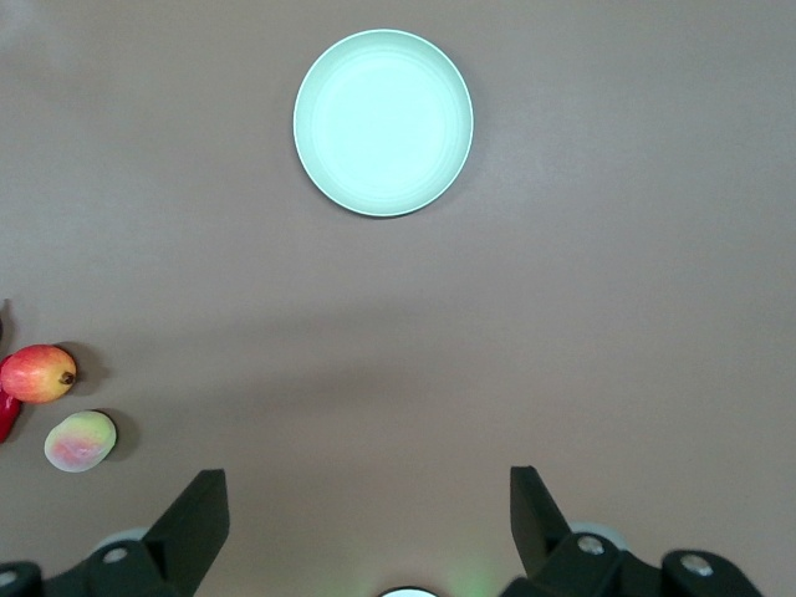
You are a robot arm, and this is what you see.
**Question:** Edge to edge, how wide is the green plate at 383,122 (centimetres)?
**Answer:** 22.6 centimetres

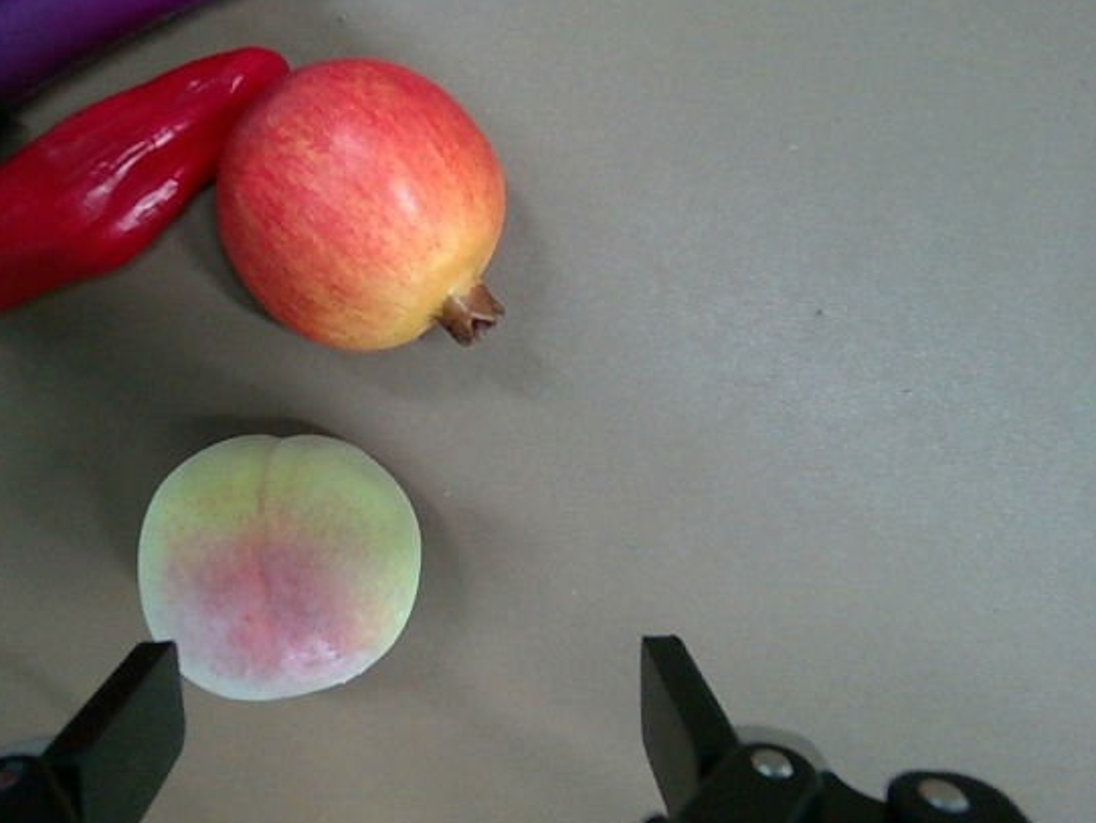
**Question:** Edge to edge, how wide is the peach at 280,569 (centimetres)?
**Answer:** 7.5 centimetres

